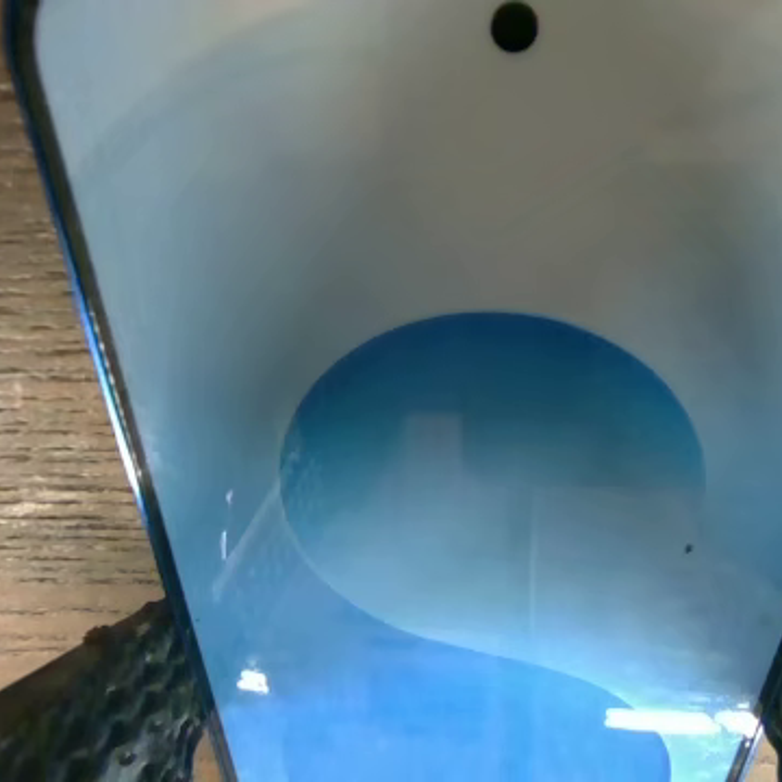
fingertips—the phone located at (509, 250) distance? 57 millimetres away.
